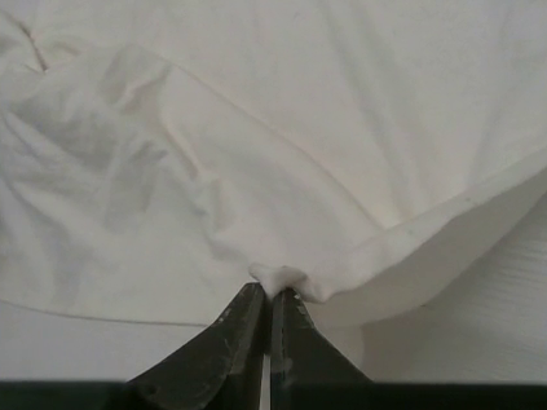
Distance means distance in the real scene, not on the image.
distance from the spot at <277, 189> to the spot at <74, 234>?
About 190 millimeters.
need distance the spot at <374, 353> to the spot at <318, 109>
Close to 151 millimeters.
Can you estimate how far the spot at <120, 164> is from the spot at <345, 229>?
About 198 millimeters, straight-line.
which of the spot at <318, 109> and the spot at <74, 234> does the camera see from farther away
The spot at <74, 234> lies farther out.
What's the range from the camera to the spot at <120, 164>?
The depth is 397 millimeters.
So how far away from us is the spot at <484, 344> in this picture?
Roughly 250 millimeters from the viewpoint.
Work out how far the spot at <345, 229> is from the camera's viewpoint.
It's roughly 286 millimeters from the lens.
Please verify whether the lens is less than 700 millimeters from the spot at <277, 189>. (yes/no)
yes
